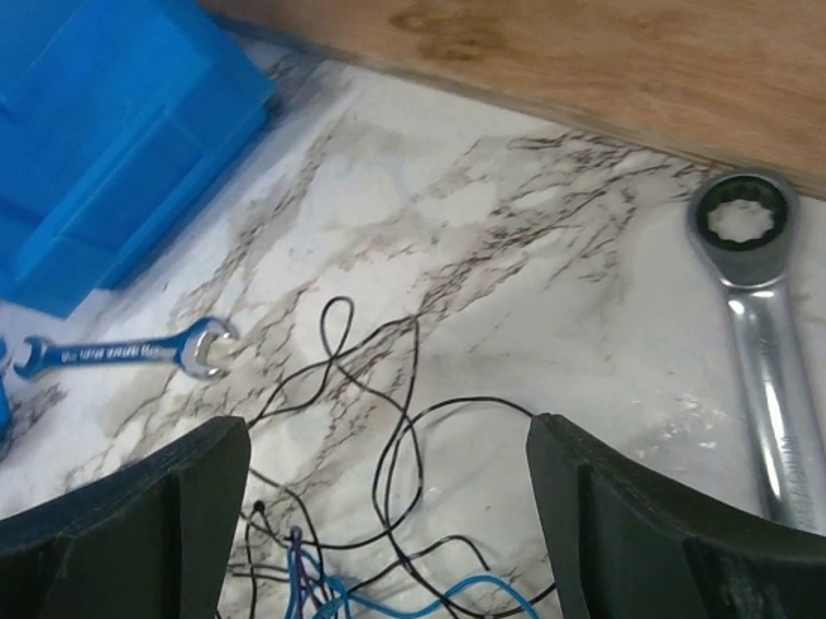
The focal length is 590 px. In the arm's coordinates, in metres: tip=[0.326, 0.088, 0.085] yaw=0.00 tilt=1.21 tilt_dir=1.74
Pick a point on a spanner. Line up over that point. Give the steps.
Spanner: pixel (799, 499)
Where the gripper would land: (478, 461)
Gap right in the image ≈ 0.095 m
Gap up in the image ≈ -0.017 m
Image right, in the arm's axes = (cos(yaw), sin(yaw)) = (cos(0.00), sin(0.00)) = (1.000, 0.000)
Image up, in the arm's axes = (-sin(yaw), cos(yaw)) = (0.000, 1.000)
Move = gap right × image right + gap up × image up = 0.095 × (1.000, 0.000) + (-0.017) × (0.000, 1.000) = (0.095, -0.017) m
Goal = tip + move = (0.326, 0.088) + (0.095, -0.017) = (0.421, 0.071) m
Distance to move = √(0.095² + (-0.017)²) = 0.097 m
Already lined up (within 0.02 m)? 0.097 ≥ 0.02, so no
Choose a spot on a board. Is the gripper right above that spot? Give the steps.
Board: pixel (759, 78)
Where the gripper would land: (478, 461)
Gap right in the image ≈ 0.106 m
Gap up in the image ≈ 0.115 m
Image right, in the arm's axes = (cos(yaw), sin(yaw)) = (cos(0.00), sin(0.00)) = (1.000, 0.000)
Image up, in the arm's axes = (-sin(yaw), cos(yaw)) = (0.000, 1.000)
Move = gap right × image right + gap up × image up = 0.106 × (1.000, 0.000) + 0.115 × (0.000, 1.000) = (0.106, 0.115) m
Goal = tip + move = (0.326, 0.088) + (0.106, 0.115) = (0.432, 0.203) m
Distance to move = √(0.106² + 0.115²) = 0.156 m
Lined up (within 0.02 m)? 0.156 ≥ 0.02, so no
